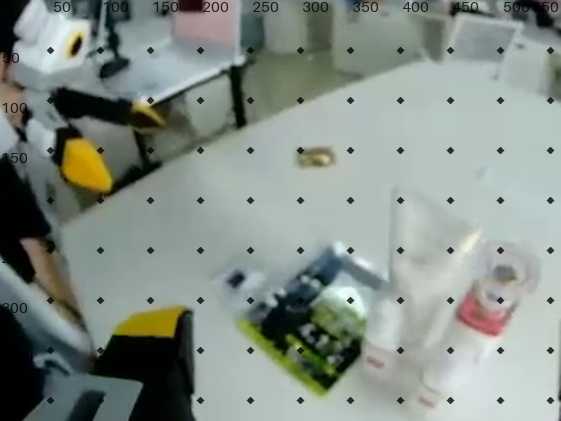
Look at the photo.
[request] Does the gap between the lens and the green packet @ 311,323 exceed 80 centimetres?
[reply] No.
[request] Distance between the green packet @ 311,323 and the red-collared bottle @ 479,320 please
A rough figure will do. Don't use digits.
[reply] Eighteen centimetres.
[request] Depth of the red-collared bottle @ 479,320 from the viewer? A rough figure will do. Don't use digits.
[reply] Seventeen centimetres.
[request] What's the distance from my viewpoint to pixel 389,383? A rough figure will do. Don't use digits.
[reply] Twenty-six centimetres.
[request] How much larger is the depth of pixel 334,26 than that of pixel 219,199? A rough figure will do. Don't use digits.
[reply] Two hundred eleven centimetres.
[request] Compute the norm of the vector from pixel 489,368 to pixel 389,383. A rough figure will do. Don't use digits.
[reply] Ten centimetres.
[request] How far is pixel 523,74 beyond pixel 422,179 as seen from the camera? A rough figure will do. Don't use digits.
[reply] One hundred twelve centimetres.
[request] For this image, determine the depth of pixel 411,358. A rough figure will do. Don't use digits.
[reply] Twenty-seven centimetres.
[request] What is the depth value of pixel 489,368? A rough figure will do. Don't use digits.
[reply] Twenty-four centimetres.
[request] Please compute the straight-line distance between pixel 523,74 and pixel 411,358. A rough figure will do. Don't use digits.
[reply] Two hundred twenty-six centimetres.
